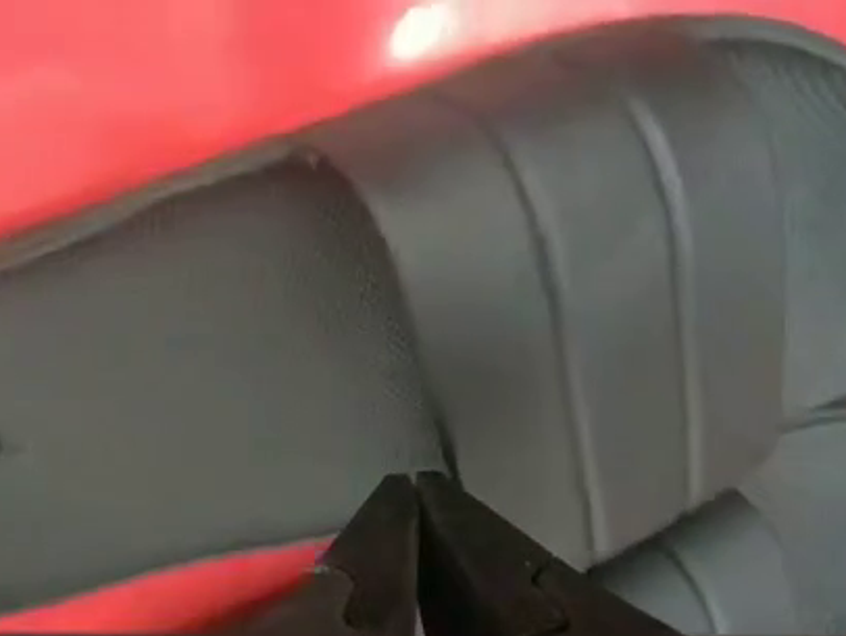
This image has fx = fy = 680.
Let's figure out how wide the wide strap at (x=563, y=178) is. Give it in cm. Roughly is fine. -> 7 cm
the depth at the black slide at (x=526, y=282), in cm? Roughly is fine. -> 12 cm
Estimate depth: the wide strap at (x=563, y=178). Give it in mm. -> 116 mm
